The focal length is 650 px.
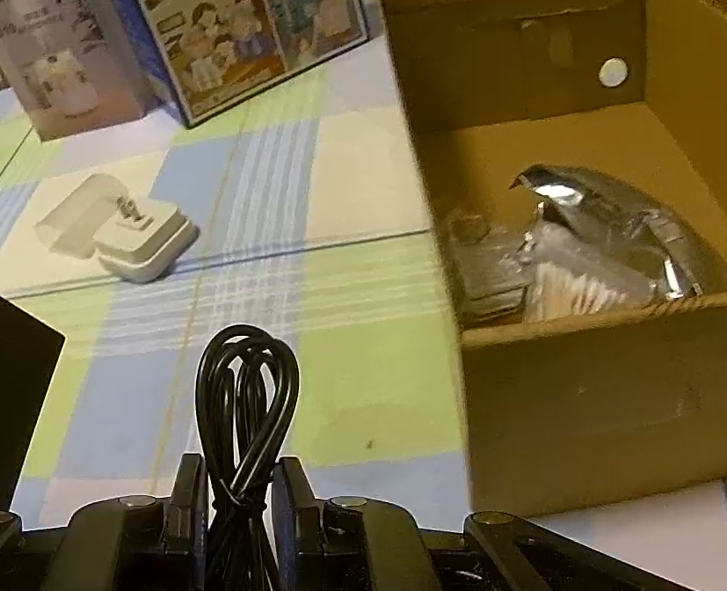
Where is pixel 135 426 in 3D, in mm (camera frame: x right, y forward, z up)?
(-134, 371, -79)

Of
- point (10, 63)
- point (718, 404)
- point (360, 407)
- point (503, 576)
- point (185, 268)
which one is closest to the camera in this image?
point (503, 576)

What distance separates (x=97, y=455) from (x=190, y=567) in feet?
0.999

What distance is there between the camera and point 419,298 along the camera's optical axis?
407 mm

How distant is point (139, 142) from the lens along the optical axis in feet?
2.018

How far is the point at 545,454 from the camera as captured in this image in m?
0.249

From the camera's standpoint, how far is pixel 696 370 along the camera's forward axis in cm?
21.7

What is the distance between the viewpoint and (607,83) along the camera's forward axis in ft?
1.637

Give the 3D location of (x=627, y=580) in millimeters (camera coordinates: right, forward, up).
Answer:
(33, 70, -33)

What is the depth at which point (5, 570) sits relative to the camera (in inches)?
2.84

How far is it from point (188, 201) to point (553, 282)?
31.7 centimetres

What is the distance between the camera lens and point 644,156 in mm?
460

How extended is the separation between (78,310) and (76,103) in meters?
0.293

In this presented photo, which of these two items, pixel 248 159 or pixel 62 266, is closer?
pixel 62 266

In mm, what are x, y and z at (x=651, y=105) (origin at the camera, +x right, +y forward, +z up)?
(245, 496, 156)

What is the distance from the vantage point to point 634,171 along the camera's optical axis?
452mm

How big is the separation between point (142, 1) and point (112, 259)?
23.8 cm

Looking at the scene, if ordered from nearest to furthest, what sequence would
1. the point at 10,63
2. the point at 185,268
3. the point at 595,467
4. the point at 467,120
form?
the point at 595,467, the point at 185,268, the point at 467,120, the point at 10,63

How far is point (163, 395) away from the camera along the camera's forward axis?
15.21 inches

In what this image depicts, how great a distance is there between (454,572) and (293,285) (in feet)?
1.183

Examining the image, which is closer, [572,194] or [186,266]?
[572,194]

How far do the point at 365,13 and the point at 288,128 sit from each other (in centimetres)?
24.3

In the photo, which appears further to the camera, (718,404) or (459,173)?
(459,173)
